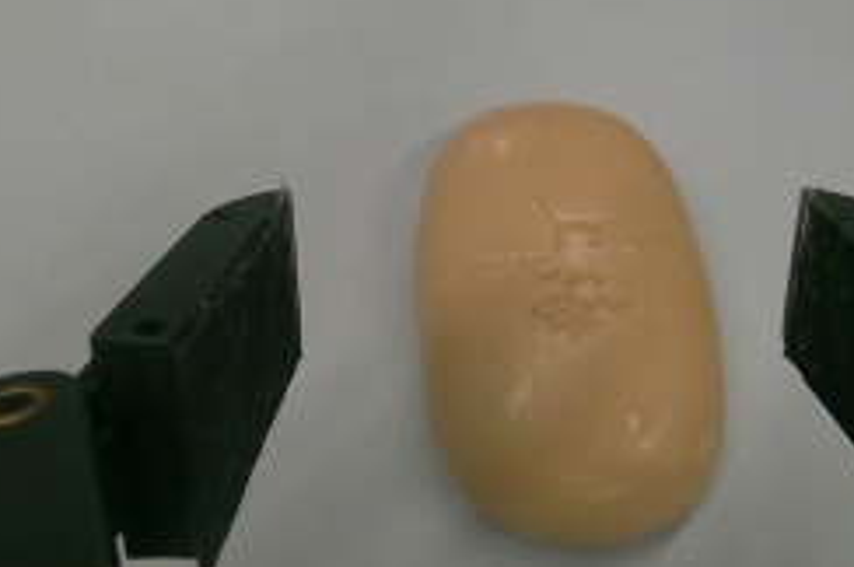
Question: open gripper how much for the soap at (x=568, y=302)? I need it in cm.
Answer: 6 centimeters wide.

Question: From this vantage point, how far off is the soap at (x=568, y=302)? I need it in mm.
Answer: Roughly 141 millimeters from the viewpoint.

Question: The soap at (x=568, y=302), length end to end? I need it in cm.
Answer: Roughly 9 centimeters at its longest.

